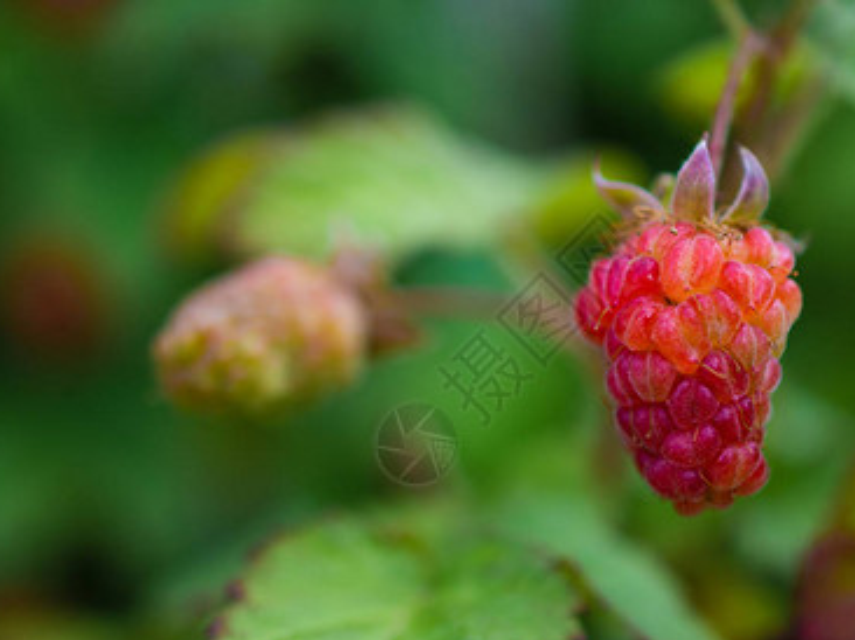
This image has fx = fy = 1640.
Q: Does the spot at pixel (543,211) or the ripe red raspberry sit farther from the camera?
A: spot at pixel (543,211)
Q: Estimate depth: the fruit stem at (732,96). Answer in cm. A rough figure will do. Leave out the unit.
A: 16
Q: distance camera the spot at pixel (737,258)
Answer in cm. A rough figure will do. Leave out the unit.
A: 14
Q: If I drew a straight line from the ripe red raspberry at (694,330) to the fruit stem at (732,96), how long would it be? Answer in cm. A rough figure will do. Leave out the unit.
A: 3
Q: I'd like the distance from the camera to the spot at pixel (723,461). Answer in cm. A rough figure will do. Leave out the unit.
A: 14
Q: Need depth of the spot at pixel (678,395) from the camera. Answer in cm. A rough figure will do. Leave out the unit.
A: 14
